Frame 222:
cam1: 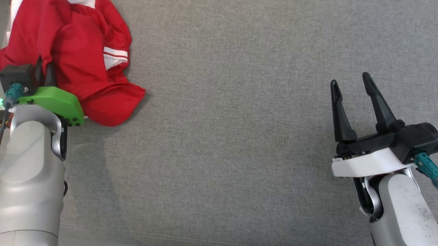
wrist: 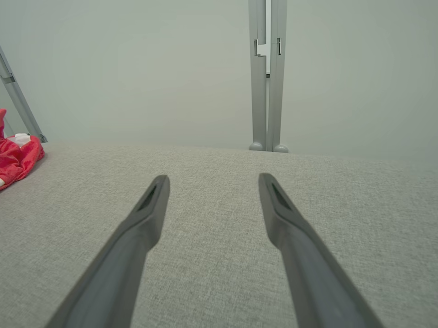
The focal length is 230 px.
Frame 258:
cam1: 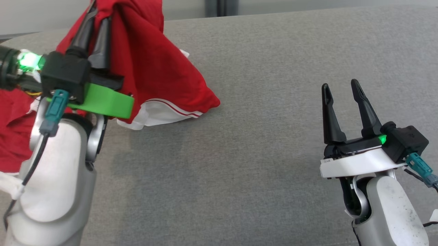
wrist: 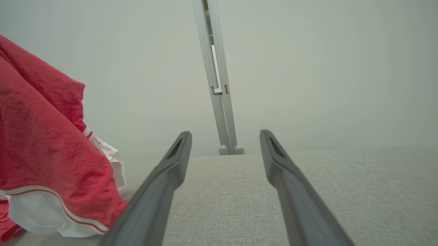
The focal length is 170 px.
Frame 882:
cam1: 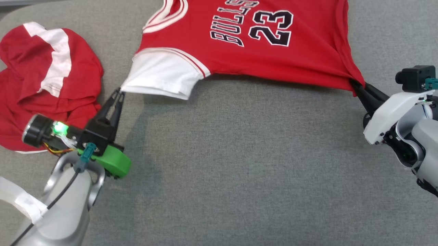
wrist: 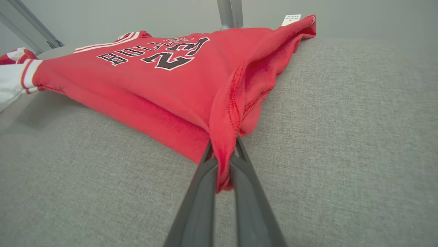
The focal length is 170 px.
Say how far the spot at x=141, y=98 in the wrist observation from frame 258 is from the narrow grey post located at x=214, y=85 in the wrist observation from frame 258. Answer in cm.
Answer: Roughly 33.1 centimeters.
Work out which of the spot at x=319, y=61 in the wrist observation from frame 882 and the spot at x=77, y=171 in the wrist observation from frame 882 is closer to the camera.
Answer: The spot at x=77, y=171 in the wrist observation from frame 882.
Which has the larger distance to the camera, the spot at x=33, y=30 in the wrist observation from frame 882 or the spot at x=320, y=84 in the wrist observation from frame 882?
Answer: The spot at x=33, y=30 in the wrist observation from frame 882.
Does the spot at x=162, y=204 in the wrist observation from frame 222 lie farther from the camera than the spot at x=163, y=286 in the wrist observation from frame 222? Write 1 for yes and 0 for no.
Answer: 0
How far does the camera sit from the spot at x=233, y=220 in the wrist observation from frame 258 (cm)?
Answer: Roughly 25.3 centimeters.
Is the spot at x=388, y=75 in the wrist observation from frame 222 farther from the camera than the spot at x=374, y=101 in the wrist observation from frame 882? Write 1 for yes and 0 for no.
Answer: 1
